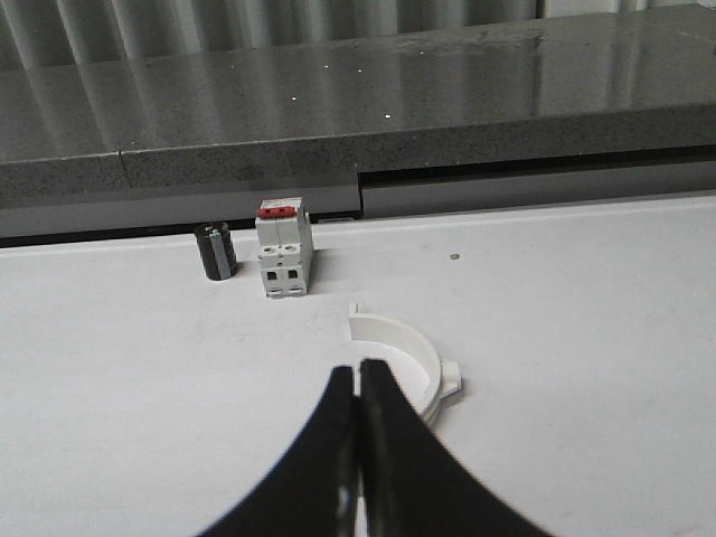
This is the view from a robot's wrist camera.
1. Pixel column 445, row 294 further away than pixel column 571, row 139? (yes/no)
No.
2. What's the 3D distance pixel column 335, row 238 to pixel column 147, row 175? (Unit: cm) A rough figure will do. Answer in a sentence.
Taking depth into account, pixel column 335, row 238 and pixel column 147, row 175 are 19 centimetres apart.
3. nearer the camera? pixel column 615, row 490 or pixel column 365, row 178
Answer in a sentence.
From the camera's viewpoint, the closer of pixel column 615, row 490 and pixel column 365, row 178 is pixel column 615, row 490.
4. Can you tell how far pixel column 147, row 175 is from the camera? (Unit: cm) A rough figure will do. Answer in a sentence.
Pixel column 147, row 175 sits 54 centimetres from the camera.
5. Estimate how far from the lens pixel column 707, row 188 is. (Unit: cm) A rough figure will do. Answer in a sentence.
The picture puts pixel column 707, row 188 at a depth of 56 centimetres.
